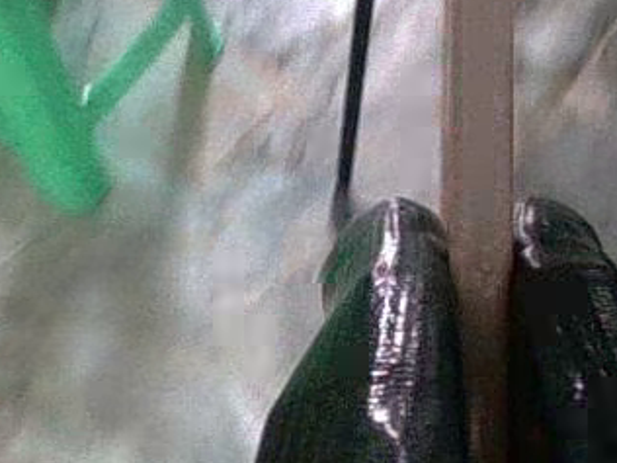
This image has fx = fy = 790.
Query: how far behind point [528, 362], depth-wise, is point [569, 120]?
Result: Approx. 859 millimeters.
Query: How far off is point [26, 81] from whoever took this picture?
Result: Approx. 751 millimeters.
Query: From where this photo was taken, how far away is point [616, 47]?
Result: Approx. 979 millimeters.
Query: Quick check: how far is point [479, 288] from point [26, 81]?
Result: Approx. 740 millimeters.
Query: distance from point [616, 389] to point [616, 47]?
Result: Approx. 1023 millimeters.
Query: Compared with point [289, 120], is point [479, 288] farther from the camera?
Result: No.
